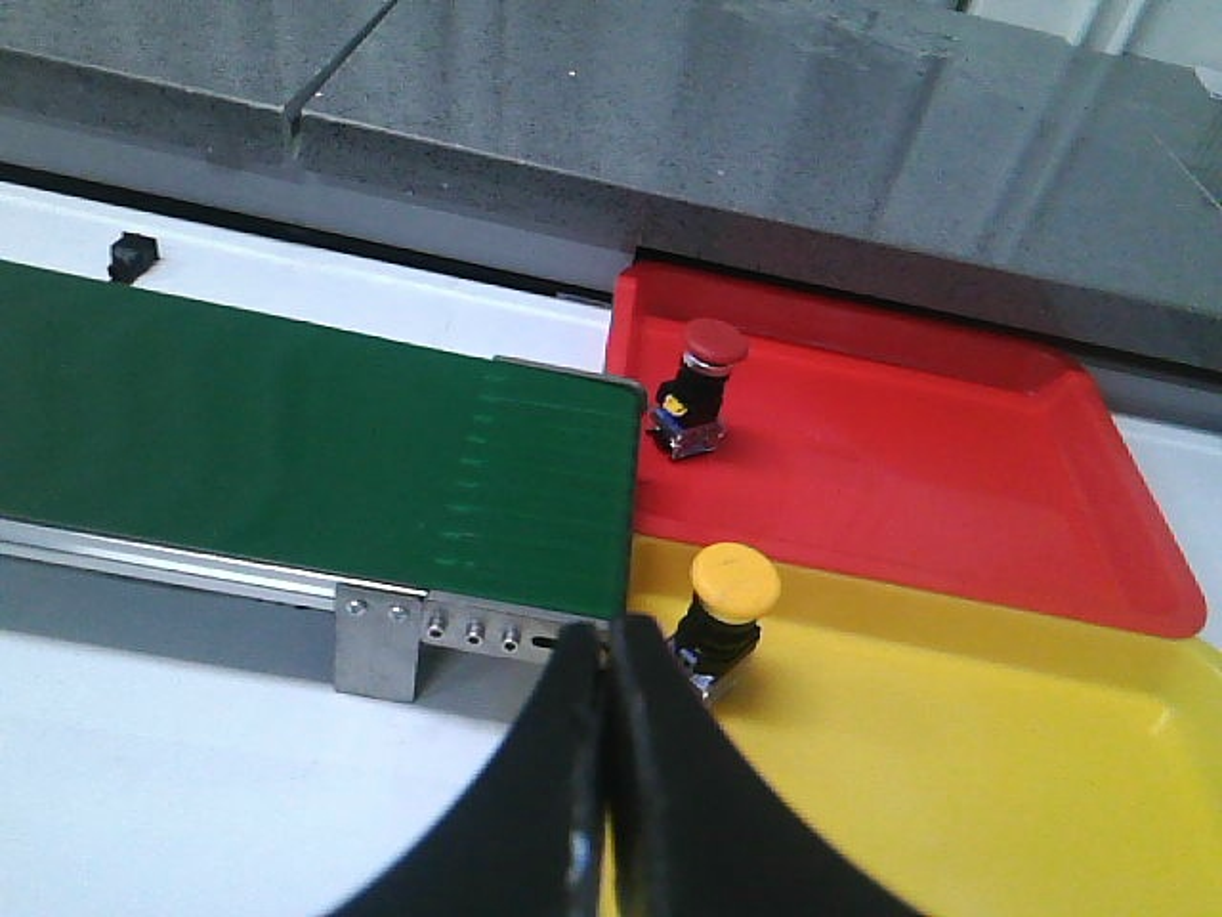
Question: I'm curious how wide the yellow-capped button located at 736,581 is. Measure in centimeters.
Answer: 3.6 centimeters

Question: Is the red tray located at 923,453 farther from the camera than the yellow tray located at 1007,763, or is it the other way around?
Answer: the red tray

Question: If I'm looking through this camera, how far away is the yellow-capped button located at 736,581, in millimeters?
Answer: 381 millimeters

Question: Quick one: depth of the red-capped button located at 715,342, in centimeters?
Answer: 50.2 centimeters

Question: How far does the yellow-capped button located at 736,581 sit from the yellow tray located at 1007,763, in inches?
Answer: 6.4 inches

